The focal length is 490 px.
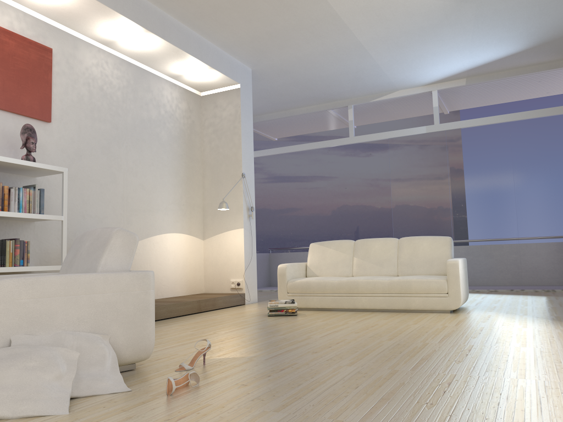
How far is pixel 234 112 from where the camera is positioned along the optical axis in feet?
23.8

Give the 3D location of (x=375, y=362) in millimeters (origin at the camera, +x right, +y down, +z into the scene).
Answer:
(553, 891, 2859)

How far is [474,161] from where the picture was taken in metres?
8.13

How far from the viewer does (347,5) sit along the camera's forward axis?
5758 mm

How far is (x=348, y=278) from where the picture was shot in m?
5.76

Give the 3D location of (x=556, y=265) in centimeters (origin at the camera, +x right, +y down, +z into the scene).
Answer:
(422, 84, 748)

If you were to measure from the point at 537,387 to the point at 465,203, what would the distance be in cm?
628

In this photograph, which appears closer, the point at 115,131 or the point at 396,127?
the point at 115,131

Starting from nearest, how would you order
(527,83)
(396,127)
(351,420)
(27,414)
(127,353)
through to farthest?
(351,420) < (27,414) < (127,353) < (527,83) < (396,127)

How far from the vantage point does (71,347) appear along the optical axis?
8.07ft

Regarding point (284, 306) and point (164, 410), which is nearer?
point (164, 410)

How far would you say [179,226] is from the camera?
22.5 ft

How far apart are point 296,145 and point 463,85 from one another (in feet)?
10.5

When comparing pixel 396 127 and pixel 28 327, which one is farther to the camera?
pixel 396 127

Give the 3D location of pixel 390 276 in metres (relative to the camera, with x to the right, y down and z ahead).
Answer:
(1.34, 0.80, 6.00)

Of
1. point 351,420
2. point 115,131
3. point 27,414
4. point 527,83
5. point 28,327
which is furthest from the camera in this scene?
point 527,83

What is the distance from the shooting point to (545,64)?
7727 millimetres

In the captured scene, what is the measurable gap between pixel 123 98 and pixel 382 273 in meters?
3.88

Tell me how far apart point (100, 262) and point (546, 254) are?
7.00 meters

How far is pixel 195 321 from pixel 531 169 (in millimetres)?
5807

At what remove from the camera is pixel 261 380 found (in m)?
2.53

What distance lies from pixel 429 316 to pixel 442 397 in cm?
292

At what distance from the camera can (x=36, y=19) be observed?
16.5ft
